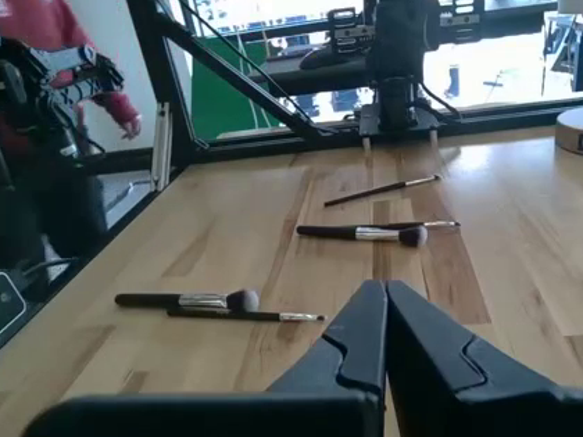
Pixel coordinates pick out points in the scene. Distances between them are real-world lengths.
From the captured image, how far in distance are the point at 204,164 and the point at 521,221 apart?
529 mm

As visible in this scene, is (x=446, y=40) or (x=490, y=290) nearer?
(x=490, y=290)

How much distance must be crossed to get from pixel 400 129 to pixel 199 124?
421mm

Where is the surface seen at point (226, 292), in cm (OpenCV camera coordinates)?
(-5.8, 6.8, 42.6)

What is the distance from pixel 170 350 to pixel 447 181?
37.6 centimetres

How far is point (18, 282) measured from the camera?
0.472 m

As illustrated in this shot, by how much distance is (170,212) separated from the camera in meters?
0.625

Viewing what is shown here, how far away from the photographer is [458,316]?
33.4 cm

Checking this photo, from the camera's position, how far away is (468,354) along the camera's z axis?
0.217 ft

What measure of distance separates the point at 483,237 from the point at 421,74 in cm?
32.8

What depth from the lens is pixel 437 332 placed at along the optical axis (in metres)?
0.074

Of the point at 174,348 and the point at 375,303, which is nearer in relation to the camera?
the point at 375,303

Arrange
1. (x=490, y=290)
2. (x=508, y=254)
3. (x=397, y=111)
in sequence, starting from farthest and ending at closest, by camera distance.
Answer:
(x=397, y=111), (x=508, y=254), (x=490, y=290)

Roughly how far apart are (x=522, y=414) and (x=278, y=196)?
57.1 centimetres

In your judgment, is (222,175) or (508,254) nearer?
(508,254)

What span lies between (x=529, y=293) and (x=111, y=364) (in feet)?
1.093

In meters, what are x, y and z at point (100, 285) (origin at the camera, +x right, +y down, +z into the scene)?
(-0.190, 0.067, 0.481)

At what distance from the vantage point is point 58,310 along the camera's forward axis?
455 mm

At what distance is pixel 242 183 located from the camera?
67.6cm

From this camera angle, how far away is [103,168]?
85.5 centimetres

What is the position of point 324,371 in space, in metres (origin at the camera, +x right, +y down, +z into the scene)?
(0.005, 0.021, 0.063)

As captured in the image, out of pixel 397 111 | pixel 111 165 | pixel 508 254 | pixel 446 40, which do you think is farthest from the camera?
pixel 111 165

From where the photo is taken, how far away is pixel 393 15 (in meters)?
0.525
